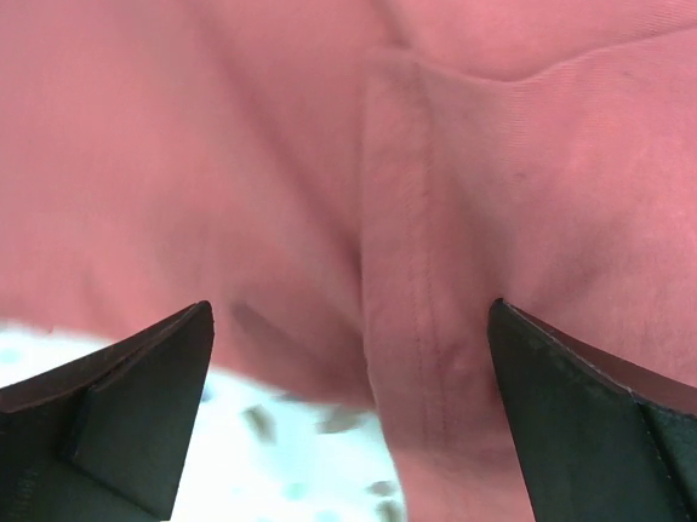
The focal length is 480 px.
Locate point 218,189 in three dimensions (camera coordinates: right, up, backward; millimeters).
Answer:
(-43, 24, -157)

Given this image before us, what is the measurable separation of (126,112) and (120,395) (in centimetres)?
10.3

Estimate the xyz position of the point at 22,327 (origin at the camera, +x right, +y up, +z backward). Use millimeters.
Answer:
(-127, -26, -186)

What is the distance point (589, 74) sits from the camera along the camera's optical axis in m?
0.13

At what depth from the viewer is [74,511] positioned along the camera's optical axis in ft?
0.25

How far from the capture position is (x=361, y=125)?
0.468 feet

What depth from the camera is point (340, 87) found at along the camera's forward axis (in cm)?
14.1

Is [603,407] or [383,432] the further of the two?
[383,432]

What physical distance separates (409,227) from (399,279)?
17mm

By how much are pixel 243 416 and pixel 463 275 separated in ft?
0.33

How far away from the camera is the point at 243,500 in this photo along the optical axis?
19.6 centimetres

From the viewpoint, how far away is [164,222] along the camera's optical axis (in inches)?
6.49

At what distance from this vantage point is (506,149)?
0.13 m

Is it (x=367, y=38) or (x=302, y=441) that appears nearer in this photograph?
(x=367, y=38)

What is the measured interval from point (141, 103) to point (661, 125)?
0.15m

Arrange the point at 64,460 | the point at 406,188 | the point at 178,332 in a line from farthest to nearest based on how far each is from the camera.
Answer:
the point at 406,188 → the point at 178,332 → the point at 64,460

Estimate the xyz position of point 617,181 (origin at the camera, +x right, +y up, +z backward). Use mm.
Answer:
(76, 23, -132)

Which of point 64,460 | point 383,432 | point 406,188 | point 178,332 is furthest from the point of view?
point 383,432

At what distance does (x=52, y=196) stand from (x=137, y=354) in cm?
10.3

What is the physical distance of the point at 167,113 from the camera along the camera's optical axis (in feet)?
0.50

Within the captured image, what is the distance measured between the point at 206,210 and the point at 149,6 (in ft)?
0.21

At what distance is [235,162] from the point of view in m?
0.15
